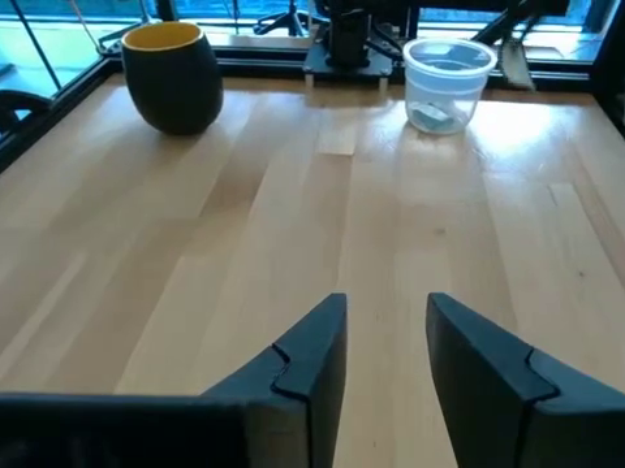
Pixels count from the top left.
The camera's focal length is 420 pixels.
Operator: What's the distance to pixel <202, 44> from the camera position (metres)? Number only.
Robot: 0.465
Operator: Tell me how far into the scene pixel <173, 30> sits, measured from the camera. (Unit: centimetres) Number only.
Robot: 48.2
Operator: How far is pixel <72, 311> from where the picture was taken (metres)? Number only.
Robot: 0.337
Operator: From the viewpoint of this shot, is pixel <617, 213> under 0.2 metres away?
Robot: no
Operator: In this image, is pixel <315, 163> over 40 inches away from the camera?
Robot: no
